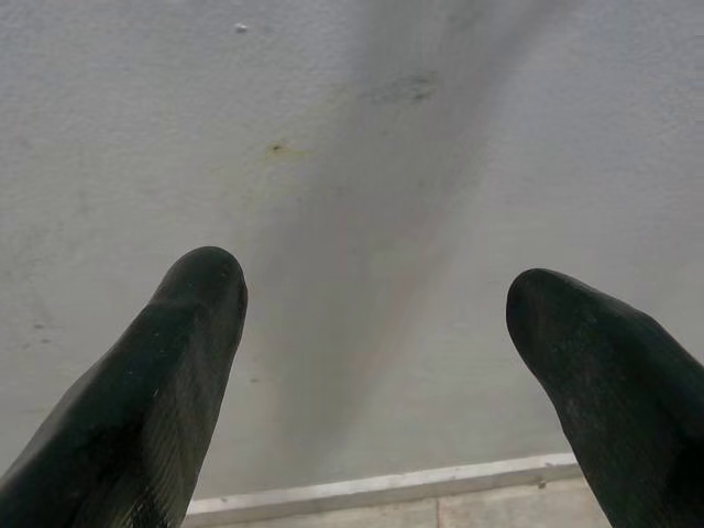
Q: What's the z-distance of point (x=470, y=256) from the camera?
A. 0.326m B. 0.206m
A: A. 0.326m
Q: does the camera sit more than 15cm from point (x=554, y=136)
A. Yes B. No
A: A. Yes
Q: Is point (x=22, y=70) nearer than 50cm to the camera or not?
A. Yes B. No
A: A. Yes
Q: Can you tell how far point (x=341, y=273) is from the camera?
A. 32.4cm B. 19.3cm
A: A. 32.4cm
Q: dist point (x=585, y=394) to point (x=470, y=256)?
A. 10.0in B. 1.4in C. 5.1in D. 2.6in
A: A. 10.0in
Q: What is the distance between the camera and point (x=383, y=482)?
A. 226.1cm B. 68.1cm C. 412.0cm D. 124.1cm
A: B. 68.1cm
